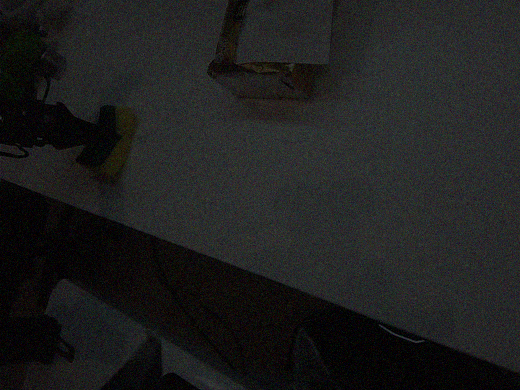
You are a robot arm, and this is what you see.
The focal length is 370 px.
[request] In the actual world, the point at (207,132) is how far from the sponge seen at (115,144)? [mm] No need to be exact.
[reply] 166
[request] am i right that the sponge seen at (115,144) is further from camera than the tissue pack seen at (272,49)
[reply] yes
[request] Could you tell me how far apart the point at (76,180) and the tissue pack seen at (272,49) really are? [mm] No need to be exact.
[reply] 424
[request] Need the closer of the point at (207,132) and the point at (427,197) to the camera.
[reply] point at (427,197)
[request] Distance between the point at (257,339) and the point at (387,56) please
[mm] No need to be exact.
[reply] 1079
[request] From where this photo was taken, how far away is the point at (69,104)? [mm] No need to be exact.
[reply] 665
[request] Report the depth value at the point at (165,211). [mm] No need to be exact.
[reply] 452
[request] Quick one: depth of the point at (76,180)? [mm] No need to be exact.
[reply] 596
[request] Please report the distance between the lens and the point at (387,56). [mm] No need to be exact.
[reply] 321
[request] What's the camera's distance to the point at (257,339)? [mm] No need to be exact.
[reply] 1212
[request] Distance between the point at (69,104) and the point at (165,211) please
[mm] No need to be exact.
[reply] 360
